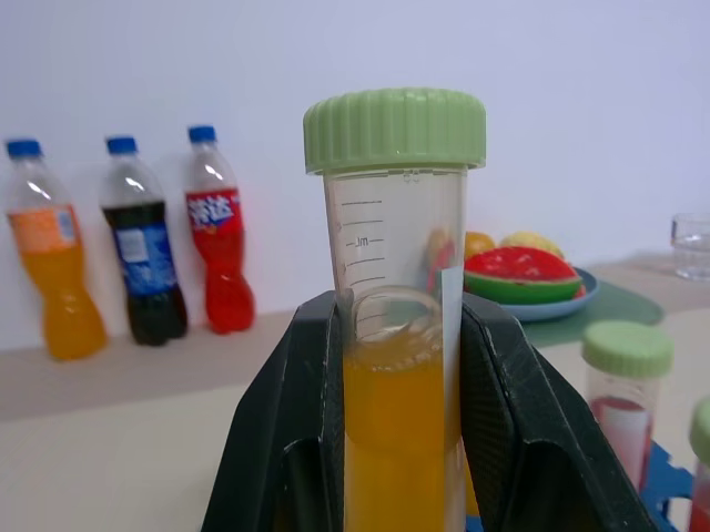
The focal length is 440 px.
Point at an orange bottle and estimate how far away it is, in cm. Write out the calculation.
Location: (40, 213)
Edges: (18, 139), (83, 357)
Span in the image = √((83 − 18)² + (357 − 139)²) = 227 px
Physical span ≈ 24.6 cm
Distance = focal length × physical span / span in the image = 440 × 24.6 / 227 = 47.7 cm
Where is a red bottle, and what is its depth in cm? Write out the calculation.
Location: (213, 194)
Edges: (200, 127), (234, 330)
Span in the image = √((234 − 200)² + (330 − 127)²) = 206 px
Physical span ≈ 24.3 cm
Distance = focal length × physical span / span in the image = 440 × 24.3 / 206 = 51.9 cm
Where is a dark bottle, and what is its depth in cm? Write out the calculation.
Location: (131, 196)
Edges: (117, 137), (165, 341)
Span in the image = √((165 − 117)² + (341 − 137)²) = 210 px
Physical span ≈ 23.8 cm
Distance = focal length × physical span / span in the image = 440 × 23.8 / 210 = 49.9 cm
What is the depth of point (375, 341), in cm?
8.2
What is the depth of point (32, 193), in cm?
46.5
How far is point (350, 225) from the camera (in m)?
0.081
